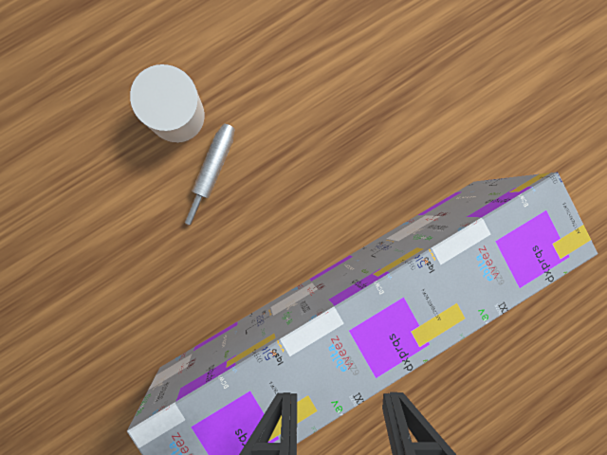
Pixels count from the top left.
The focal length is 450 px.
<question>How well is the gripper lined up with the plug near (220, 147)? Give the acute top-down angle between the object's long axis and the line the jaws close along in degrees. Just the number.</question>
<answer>67</answer>
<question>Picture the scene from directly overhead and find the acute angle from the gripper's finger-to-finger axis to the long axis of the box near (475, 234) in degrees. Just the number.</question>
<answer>29</answer>
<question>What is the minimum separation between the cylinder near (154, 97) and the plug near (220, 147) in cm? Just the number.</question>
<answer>1</answer>
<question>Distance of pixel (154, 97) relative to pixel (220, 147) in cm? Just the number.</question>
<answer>5</answer>
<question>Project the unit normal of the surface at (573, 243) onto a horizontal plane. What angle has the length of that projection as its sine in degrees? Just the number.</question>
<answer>0</answer>
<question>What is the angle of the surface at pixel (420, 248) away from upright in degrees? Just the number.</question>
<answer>1</answer>
